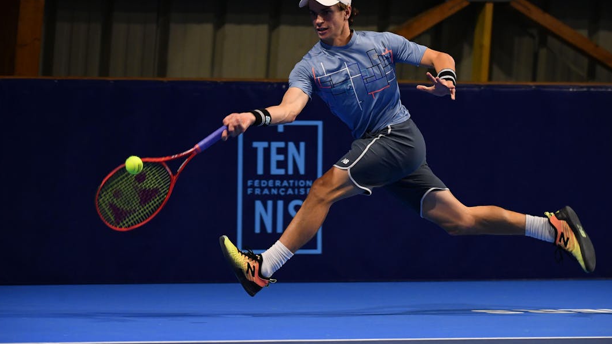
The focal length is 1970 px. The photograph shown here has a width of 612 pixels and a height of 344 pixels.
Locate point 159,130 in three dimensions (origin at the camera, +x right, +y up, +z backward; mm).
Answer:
(-1033, 290, -13902)

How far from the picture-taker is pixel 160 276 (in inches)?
555

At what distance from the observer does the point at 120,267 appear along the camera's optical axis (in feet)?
46.0

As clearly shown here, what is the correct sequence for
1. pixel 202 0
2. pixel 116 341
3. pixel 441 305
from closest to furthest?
1. pixel 116 341
2. pixel 441 305
3. pixel 202 0

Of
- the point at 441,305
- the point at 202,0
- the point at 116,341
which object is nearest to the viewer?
the point at 116,341

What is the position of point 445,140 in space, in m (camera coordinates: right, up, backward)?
(1.01, 0.23, -14.20)

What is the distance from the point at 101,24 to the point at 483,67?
4.19 meters

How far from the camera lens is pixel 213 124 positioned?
13.9 m

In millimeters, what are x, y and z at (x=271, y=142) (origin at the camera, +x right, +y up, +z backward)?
(-242, 210, -13985)

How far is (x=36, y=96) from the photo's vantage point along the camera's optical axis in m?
13.8

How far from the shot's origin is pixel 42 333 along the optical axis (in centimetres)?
1034

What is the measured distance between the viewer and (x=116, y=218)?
10.6m

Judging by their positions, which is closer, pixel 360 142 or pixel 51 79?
pixel 360 142

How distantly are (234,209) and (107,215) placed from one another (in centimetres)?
334

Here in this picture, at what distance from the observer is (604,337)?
994 cm

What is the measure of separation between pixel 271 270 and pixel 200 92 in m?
3.74

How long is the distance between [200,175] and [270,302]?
1743 millimetres

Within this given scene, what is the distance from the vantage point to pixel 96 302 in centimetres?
1258

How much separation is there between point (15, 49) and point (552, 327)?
33.5ft

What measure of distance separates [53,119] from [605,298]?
13.2ft

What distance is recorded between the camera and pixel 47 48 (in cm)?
2140

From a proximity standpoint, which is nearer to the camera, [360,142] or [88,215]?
[360,142]
